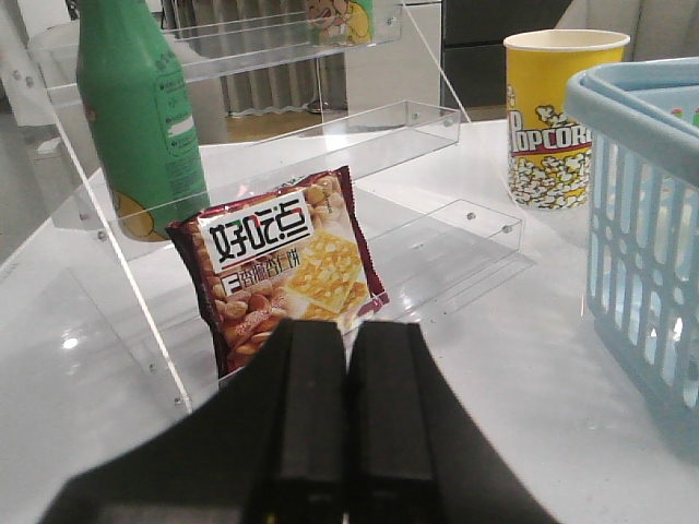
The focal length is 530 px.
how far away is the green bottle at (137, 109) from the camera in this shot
Approximately 0.333 m.

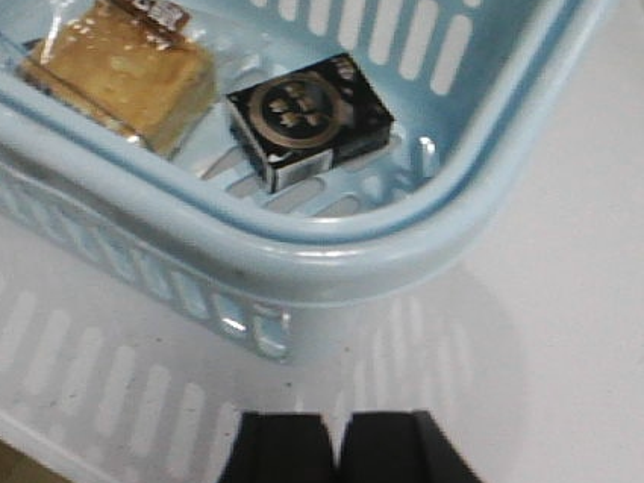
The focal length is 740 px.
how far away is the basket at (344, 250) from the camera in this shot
Approximately 0.183 m.

